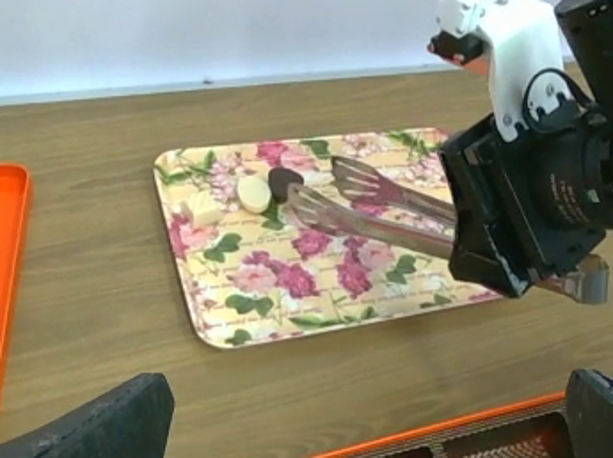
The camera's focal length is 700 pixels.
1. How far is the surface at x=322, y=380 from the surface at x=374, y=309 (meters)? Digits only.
0.080
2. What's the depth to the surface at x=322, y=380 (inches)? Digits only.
20.0
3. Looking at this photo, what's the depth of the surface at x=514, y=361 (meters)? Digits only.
0.541
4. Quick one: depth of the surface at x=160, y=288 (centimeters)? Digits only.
54.7
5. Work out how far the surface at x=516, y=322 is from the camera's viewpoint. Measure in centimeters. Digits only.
56.9
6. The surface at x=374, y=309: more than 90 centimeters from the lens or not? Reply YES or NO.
NO
